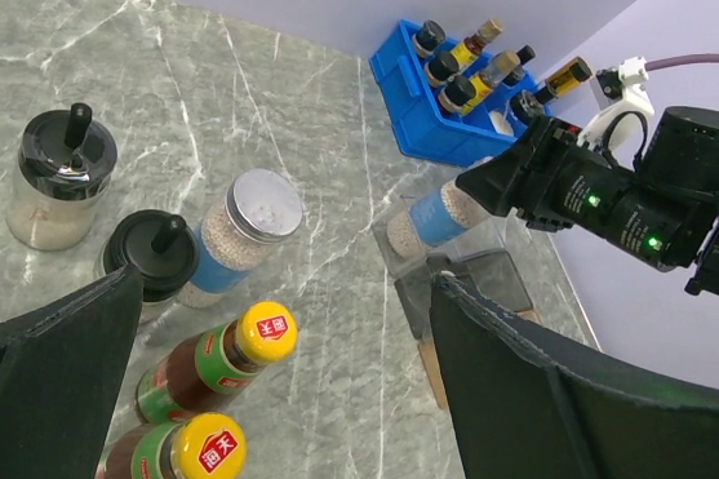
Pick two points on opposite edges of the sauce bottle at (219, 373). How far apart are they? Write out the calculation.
True span ≈ 4.5 cm
Opposite edges: (199, 334), (232, 399)
Span in pixels = √((232 - 199)² + (399 - 334)²) = 73 px
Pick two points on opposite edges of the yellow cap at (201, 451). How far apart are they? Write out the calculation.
True span ≈ 3.3 cm
Opposite edges: (173, 451), (245, 451)
Span in pixels = 245 - 173 = 72 px
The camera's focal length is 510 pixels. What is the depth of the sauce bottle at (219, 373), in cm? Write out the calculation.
Depth = focal length · true span / span in pixels = 510 · 4.5 / 73 = 31.4 cm
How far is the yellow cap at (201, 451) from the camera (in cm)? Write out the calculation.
Depth = focal length · true span / span in pixels = 510 · 3.3 / 72 = 23.4 cm
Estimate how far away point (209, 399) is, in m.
0.32
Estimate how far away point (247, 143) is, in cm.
59.2
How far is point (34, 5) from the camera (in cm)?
52.2
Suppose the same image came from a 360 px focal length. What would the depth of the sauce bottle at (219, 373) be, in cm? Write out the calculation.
Depth = focal length · true span / span in pixels = 360 · 4.5 / 73 = 22.2 cm
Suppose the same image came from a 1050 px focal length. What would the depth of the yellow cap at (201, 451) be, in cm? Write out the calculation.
Depth = focal length · true span / span in pixels = 1050 · 3.3 / 72 = 48.1 cm
